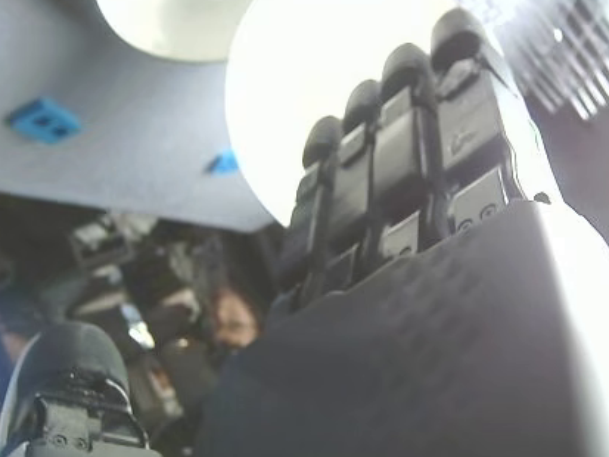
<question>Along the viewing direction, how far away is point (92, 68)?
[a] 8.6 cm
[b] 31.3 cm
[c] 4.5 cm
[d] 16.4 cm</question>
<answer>b</answer>
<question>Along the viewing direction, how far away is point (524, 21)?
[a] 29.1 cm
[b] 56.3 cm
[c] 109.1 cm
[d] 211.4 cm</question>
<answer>b</answer>
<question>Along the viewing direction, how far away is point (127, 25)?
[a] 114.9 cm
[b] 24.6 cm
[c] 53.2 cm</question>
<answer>b</answer>
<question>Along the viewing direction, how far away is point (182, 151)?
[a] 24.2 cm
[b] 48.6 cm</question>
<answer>b</answer>
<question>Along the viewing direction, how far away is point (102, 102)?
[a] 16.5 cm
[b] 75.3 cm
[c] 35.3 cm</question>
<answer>c</answer>
